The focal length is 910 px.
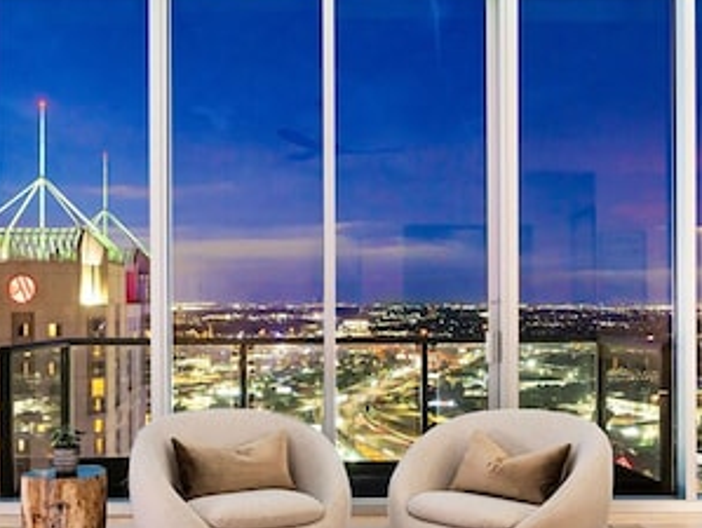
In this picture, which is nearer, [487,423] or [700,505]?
[487,423]

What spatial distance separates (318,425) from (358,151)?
1665mm

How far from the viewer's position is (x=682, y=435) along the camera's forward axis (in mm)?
5367

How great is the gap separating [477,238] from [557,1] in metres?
1.51

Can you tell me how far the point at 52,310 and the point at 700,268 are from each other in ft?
12.7

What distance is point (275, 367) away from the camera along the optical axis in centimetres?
549

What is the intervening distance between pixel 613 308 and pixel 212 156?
2584 millimetres

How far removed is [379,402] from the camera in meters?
5.54

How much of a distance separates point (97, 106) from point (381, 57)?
68.5 inches

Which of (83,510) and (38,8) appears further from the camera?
(38,8)

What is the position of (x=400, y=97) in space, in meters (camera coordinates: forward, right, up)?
(5.56, 0.30, 1.00)

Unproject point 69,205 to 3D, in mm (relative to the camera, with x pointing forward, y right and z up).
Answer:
(5424, -1684, 346)

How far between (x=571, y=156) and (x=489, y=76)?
27.1 inches

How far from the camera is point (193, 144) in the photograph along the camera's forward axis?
5.48 metres

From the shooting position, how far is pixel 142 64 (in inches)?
216

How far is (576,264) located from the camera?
5.48 m

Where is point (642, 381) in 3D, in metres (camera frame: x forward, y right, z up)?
(5.50, 1.76, -0.72)

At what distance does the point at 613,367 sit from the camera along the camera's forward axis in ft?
18.2

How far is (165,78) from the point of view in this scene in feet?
17.7

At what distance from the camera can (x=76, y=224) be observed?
17.8 feet

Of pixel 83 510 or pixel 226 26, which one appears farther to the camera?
pixel 226 26
